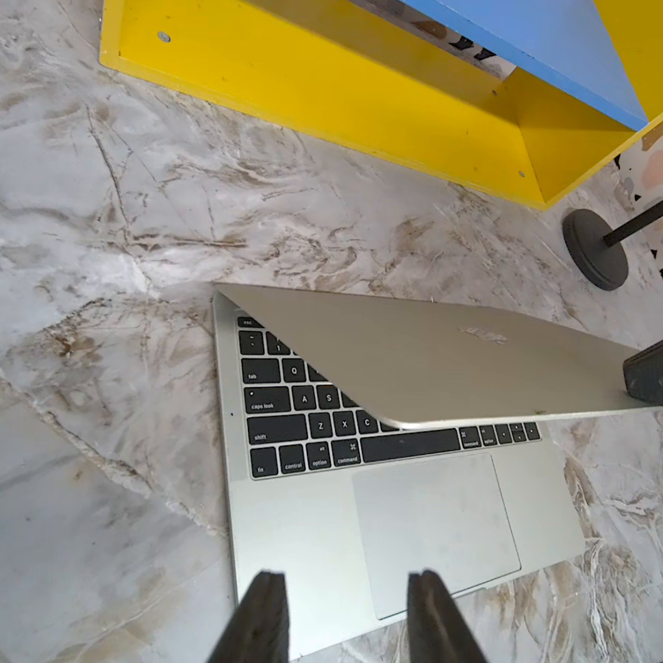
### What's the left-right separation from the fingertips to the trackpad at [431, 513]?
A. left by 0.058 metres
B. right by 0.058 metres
B. right by 0.058 metres

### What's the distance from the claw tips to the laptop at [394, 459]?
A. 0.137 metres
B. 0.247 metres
B. 0.247 metres

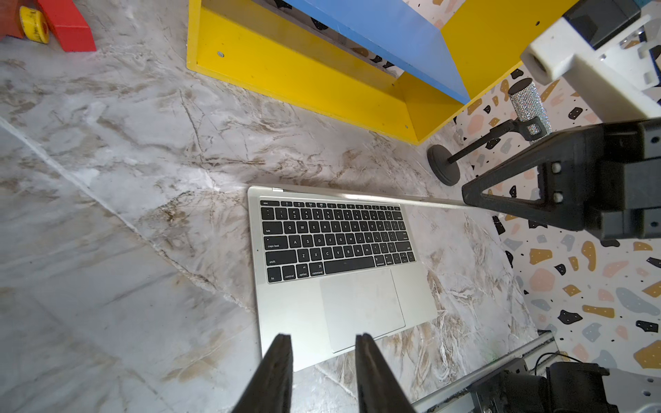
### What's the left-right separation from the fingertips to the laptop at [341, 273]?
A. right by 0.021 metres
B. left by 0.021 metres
A. right by 0.021 metres

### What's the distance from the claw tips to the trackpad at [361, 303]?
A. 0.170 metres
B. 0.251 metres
B. 0.251 metres

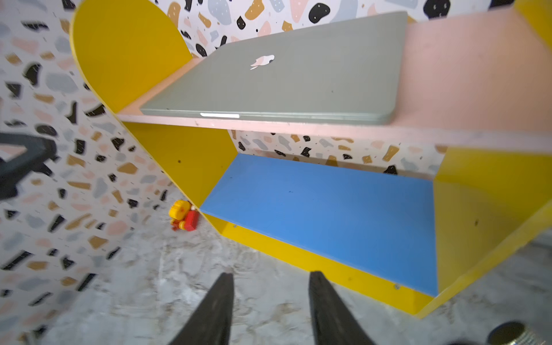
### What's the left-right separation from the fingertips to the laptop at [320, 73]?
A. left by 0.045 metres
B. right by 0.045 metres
B. right by 0.045 metres

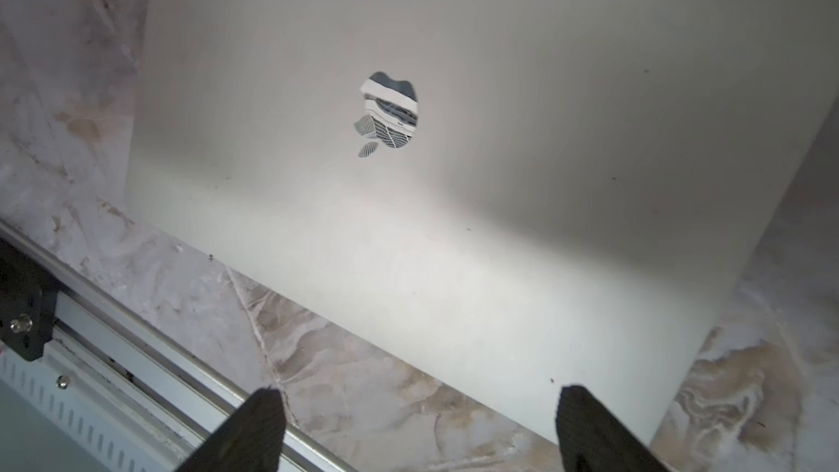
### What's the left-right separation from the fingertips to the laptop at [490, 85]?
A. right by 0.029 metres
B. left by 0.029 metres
A. right by 0.029 metres

